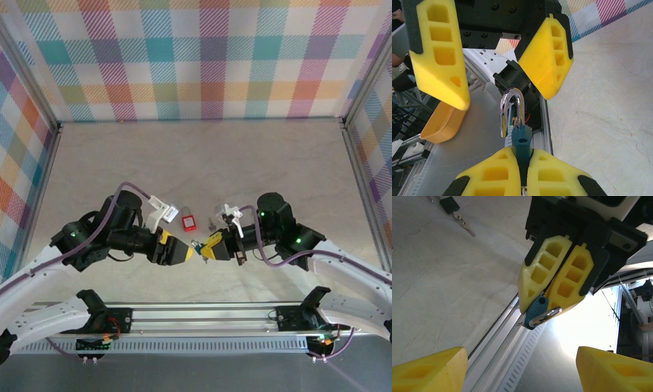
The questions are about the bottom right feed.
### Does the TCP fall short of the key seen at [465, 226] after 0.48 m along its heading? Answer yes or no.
No.

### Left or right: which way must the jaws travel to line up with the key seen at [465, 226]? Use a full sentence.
The key seen at [465, 226] lies to the gripper's left.

